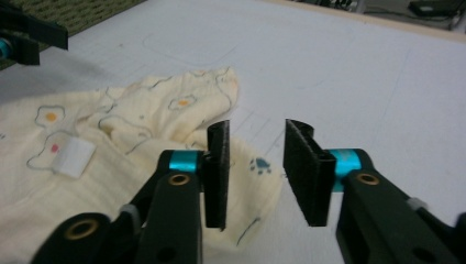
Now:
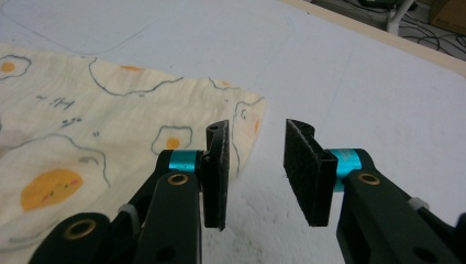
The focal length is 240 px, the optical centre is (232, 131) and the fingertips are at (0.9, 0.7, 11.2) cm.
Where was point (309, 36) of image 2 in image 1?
[367, 40]
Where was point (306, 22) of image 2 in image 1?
[363, 29]
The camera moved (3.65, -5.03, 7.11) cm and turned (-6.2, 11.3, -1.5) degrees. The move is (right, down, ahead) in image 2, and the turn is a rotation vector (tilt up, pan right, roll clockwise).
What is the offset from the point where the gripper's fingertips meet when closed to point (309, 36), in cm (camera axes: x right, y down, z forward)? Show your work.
Same point in image 1: (367, 40)
Lens distortion: small
With the camera's turn undone = (367, 40) rotated by (6.2, -11.3, 1.5) degrees = (317, 21)
Parallax in y = 21 - 36 = -15 px
Pixels from centre = 21 - 131 = -110 px
Depth = (focal length * move down - pixels from centre * move ahead) / parallax = (240 * (-5.03) - (-110) * 7.11) / (-15) = (-1207.2 - (-782.1)) / (-15) = -425.1 / (-15) = 28.3 cm
Right of the camera = (x - centre x) * depth / focal length = (309 - 232) * 28.3 / 240 = 9.1 cm
Down from the camera = (y - centre y) * depth / focal length = (36 - 131) * 28.3 / 240 = -11.2 cm
Offset = (right, down, depth) - fingertips = (9.1, -11.2, 28.3) - (0.9, 0.7, 11.2) = (8.2, -11.9, 17.1) cm
Would closing now pinch that exact spot? no
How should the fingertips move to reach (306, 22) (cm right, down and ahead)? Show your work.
Same point in image 1: (363, 29)
Lens distortion: small, but the point shifts too little to triangulate reliably
Depth ~ 29.6 cm
Right of the camera ~ 9.1 cm
Down from the camera ~ -13.6 cm
Offset = (right, down, depth) - fingertips = (9.1, -13.6, 29.6) - (0.9, 0.7, 11.2) = (8.2, -14.3, 18.4) cm
Would closing now pinch that exact spot? no
